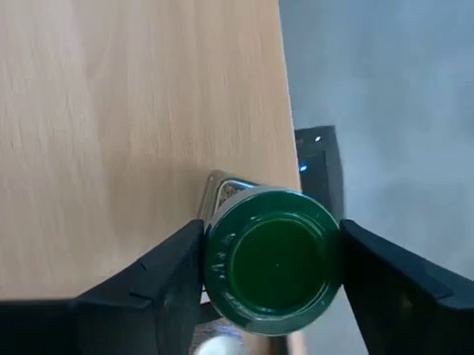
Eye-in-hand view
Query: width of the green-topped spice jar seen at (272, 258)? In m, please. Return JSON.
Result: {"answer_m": 0.040}
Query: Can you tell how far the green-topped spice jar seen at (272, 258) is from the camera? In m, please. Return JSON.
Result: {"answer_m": 0.094}
